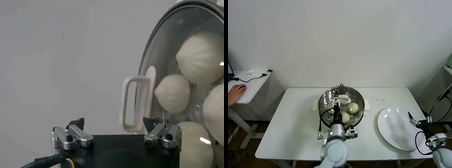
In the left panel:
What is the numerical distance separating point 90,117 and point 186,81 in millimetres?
395

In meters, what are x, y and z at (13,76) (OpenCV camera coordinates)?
(-0.366, -0.026, 0.542)

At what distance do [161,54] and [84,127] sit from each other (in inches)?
16.43

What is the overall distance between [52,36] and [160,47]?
0.41 meters

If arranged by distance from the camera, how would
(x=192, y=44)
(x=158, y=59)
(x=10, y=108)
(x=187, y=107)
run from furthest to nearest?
(x=10, y=108), (x=158, y=59), (x=187, y=107), (x=192, y=44)

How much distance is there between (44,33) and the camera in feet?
1.75

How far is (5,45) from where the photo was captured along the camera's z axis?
1.729 feet

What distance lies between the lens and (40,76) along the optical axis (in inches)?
21.65

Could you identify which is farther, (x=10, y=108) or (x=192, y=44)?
(x=10, y=108)

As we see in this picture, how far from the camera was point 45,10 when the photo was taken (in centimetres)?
52.4

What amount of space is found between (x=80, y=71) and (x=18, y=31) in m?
0.26

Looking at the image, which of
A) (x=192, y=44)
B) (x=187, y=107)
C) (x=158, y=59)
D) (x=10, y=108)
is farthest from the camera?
(x=10, y=108)

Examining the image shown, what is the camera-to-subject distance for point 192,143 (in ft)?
0.75

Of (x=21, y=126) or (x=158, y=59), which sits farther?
(x=21, y=126)

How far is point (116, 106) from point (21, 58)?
0.40 meters

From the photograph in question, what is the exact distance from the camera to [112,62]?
0.57 m

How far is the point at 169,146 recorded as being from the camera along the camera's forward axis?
0.15 metres

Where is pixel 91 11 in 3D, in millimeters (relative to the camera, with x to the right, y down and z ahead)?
(-74, -261, 536)

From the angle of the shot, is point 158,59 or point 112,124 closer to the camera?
point 158,59

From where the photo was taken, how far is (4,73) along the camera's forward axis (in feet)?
1.76

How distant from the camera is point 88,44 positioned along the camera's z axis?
0.55m

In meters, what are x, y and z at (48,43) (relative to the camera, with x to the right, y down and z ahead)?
(-0.232, -0.148, 0.538)

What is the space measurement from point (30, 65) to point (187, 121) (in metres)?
0.53
